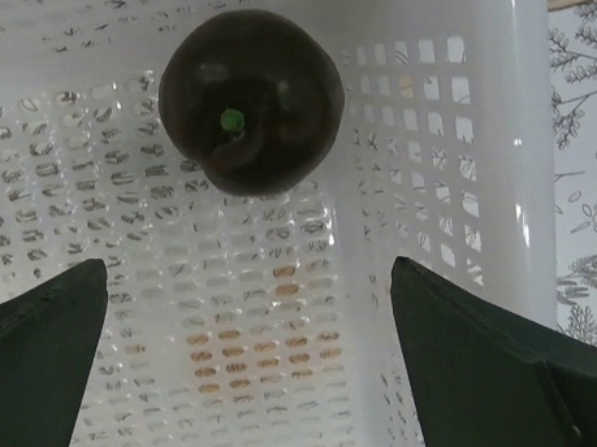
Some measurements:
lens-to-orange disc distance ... not in this picture
white perforated basket pixel ... (x=487, y=85)
nearer the camera, pixel (x=524, y=111) or pixel (x=280, y=56) ... pixel (x=524, y=111)
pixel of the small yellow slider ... no small yellow slider in this image
nearest pick (pixel (x=271, y=416), the glossy plum) ... the glossy plum
